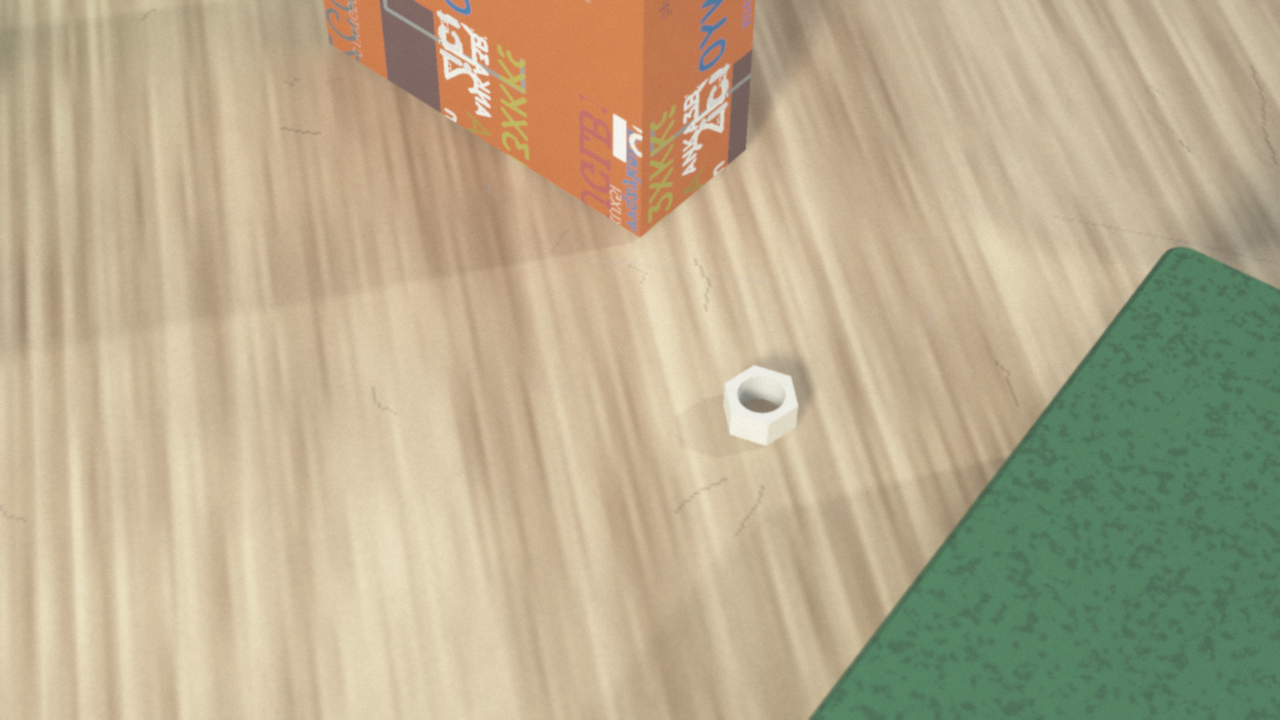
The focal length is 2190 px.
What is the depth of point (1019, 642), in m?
0.244
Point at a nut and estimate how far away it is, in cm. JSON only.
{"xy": [765, 389], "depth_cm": 31.6}
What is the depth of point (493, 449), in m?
0.311
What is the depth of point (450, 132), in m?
0.354
